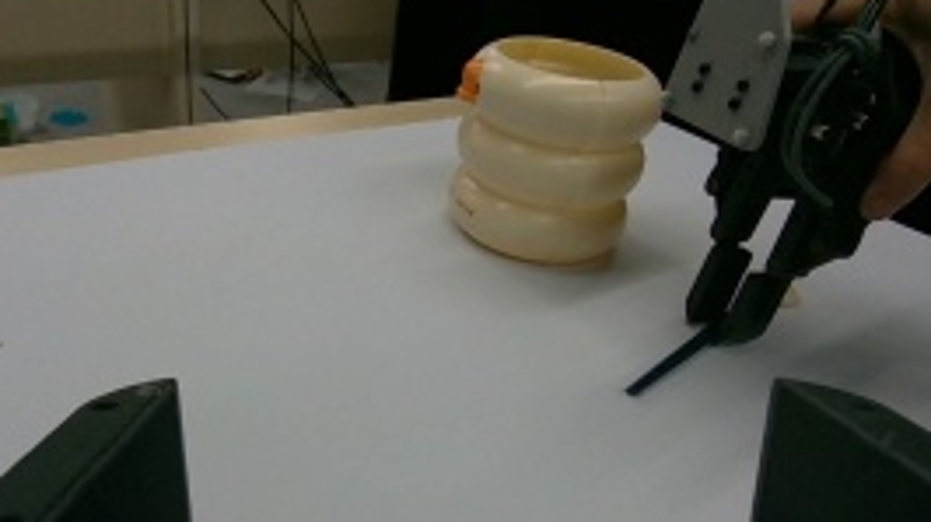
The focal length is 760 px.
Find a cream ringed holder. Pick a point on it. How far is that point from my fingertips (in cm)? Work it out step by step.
Where the fingertips would meet: at (481, 411), depth ≈ 11.2 cm
Cream ringed holder: at (558, 148), depth ≈ 37.2 cm
Ahead = object depth - fingertip depth = 37.2 - 11.2 = 26.0 cm
Right of the fingertips ≈ 6.3 cm
Down from the fingertips ≈ -11.4 cm
Straight-line distance = √(ahead² + right² + down²) = √(26.0² + 6.3² + (-11.4)²) = 29.1 cm
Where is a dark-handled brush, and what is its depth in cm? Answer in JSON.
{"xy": [670, 366], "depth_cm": 34.9}
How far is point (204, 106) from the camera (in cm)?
173.2
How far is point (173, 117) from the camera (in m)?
1.741
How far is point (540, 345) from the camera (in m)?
0.353
